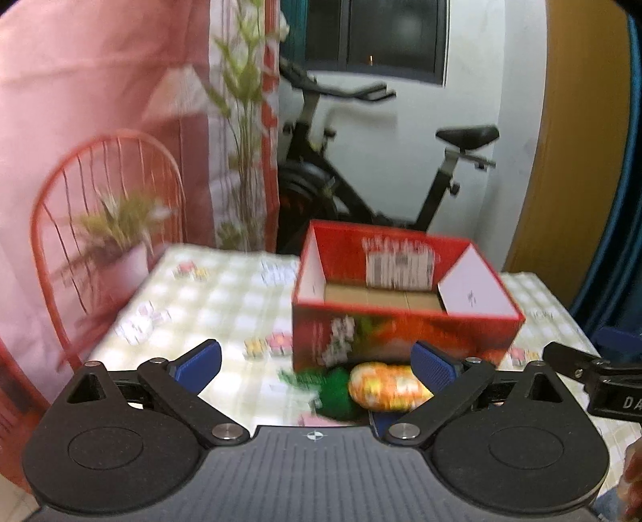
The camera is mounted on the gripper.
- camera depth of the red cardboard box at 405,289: 566 millimeters
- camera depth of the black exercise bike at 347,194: 1189 millimeters
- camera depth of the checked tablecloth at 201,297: 529 millimeters
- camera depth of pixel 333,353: 369 millimeters
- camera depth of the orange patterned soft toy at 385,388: 267 millimeters
